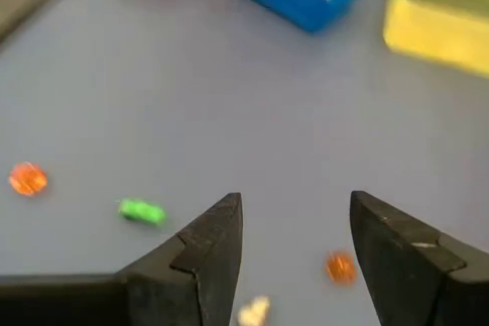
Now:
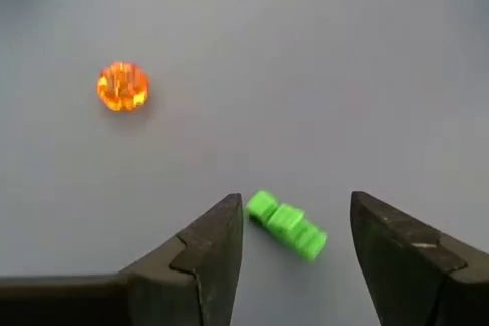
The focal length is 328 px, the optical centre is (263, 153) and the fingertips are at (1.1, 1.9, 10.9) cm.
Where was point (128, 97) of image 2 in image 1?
[32, 186]
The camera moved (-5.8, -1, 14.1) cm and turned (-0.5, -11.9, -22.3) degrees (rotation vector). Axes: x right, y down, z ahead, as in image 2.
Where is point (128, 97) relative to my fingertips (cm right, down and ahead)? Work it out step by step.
Same point in image 1: (32, 186)
Lens distortion: small, but the shift is too small to rely on once the turn is undone
Depth ≈ 15.1 cm
Right of the camera = (x - centre x) · depth / focal length = (128 - 263) · 15.1 / 328 = -6.2 cm
Down from the camera = (y - centre y) · depth / focal length = (97 - 153) · 15.1 / 328 = -2.6 cm
Offset = (right, down, depth) - fingertips = (-6.2, -2.6, 15.1) - (1.1, 1.9, 10.9) = (-7.3, -4.5, 4.2) cm
Would closing now pinch that exact spot? no
